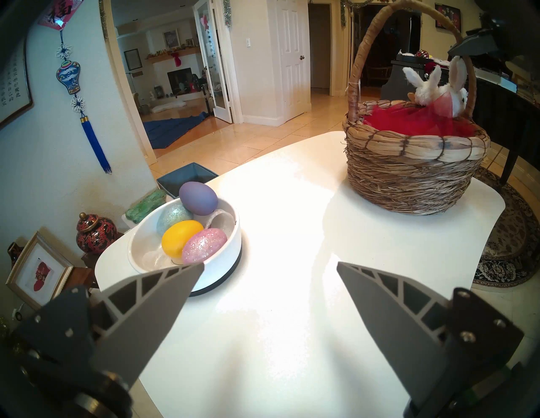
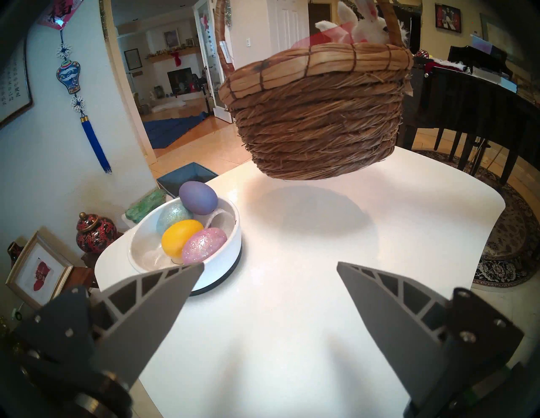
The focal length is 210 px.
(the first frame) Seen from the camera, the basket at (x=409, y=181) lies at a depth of 25.4 centimeters.
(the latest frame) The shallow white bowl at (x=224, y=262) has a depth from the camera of 22.5 centimeters.
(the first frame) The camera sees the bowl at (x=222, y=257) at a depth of 21.8 centimeters.
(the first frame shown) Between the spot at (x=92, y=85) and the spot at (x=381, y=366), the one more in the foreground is the spot at (x=381, y=366).
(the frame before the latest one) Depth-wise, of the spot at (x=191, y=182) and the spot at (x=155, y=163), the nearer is the spot at (x=191, y=182).
